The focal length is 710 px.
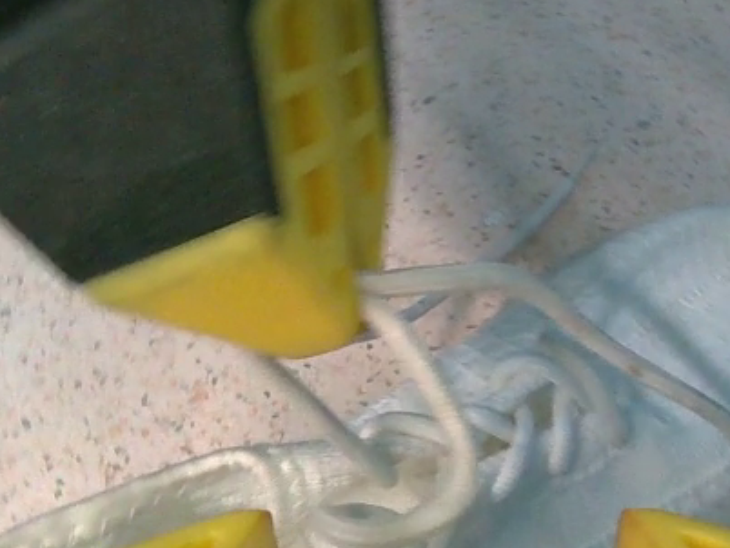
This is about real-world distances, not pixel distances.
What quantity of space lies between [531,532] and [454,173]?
0.14m

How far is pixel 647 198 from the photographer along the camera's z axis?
0.812ft

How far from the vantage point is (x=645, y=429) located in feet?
0.57

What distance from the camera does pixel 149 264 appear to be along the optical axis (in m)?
0.10

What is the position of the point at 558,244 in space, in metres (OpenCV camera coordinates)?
(0.068, -0.011, 0.244)

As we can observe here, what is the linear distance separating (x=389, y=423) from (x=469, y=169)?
0.444 feet

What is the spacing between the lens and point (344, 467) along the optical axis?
0.15 meters

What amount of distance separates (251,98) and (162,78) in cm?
1.1

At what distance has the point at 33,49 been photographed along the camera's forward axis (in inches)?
3.49

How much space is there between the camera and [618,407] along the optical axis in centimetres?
17.2

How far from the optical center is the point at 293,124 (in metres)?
0.10

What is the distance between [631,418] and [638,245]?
52mm

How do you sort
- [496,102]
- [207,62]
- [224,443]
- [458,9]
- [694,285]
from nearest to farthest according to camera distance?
[207,62]
[694,285]
[224,443]
[496,102]
[458,9]

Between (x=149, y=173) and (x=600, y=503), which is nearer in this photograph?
(x=149, y=173)

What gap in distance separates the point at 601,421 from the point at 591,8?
8.07 inches

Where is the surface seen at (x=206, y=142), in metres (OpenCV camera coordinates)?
(-0.019, -0.016, 0.087)

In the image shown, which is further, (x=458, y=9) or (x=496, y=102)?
(x=458, y=9)

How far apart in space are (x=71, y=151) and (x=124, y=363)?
171mm

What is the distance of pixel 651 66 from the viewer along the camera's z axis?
0.914ft

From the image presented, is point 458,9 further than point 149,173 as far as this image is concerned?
Yes

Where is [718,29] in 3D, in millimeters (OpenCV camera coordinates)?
(147, -102, 282)

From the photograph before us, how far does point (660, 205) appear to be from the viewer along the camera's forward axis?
0.24 m

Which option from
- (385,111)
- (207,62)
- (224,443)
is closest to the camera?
(207,62)
